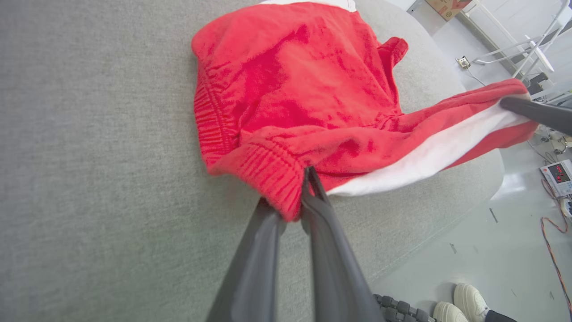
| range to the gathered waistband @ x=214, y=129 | 15.1 centimeters |
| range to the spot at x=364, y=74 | 25.3 centimeters |
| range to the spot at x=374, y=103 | 25.3 centimeters |
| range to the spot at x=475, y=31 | 245.5 centimeters |
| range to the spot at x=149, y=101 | 14.3 centimeters |
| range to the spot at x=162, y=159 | 13.6 centimeters |
